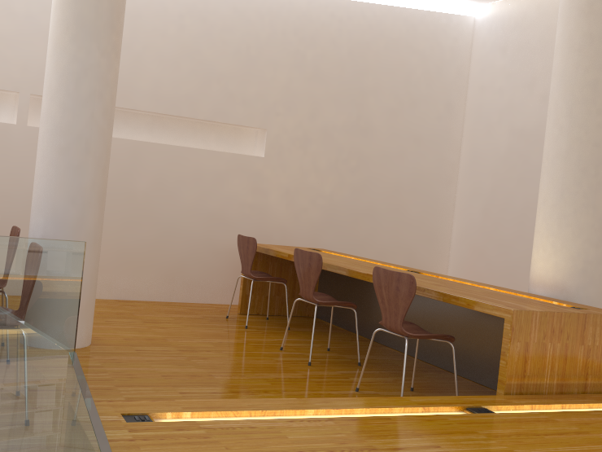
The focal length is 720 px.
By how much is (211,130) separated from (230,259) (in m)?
1.21

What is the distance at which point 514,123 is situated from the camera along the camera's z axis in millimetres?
7000

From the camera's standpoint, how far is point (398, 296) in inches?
146

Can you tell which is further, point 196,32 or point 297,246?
point 297,246

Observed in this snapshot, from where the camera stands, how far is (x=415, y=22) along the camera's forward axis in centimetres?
730

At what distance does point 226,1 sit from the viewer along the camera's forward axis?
639 centimetres

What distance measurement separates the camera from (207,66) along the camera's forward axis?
6357mm

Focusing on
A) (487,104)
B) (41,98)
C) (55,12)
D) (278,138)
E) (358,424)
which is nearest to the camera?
(358,424)

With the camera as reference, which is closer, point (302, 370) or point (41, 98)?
point (302, 370)

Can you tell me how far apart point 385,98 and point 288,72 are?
109 centimetres

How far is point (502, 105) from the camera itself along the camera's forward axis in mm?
7169

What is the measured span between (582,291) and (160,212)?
11.7ft

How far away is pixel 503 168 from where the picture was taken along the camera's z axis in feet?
23.3

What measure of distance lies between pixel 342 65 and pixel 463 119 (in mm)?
1526

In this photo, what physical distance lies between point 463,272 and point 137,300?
10.9 ft

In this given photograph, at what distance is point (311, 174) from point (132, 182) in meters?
1.74

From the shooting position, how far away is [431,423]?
106 inches

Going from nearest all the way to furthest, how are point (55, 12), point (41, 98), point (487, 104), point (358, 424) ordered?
point (358, 424) < point (55, 12) < point (41, 98) < point (487, 104)

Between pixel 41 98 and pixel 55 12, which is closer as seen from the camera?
pixel 55 12

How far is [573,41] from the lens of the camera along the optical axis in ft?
13.6

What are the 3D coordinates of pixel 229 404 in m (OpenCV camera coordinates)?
(-0.26, 0.64, 2.61)

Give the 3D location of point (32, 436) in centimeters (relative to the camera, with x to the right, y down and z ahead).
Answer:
(-90, 70, 237)

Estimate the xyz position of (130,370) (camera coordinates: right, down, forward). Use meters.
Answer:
(-0.91, 0.77, 3.82)
